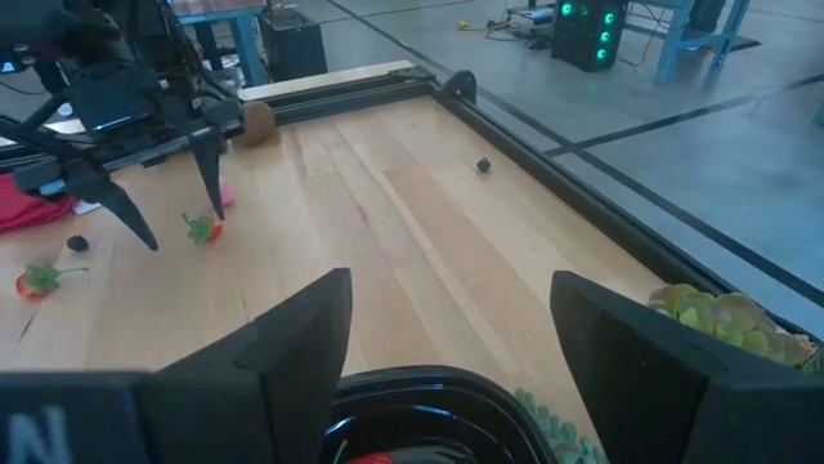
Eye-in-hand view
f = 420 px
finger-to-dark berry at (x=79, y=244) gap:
17.5 in
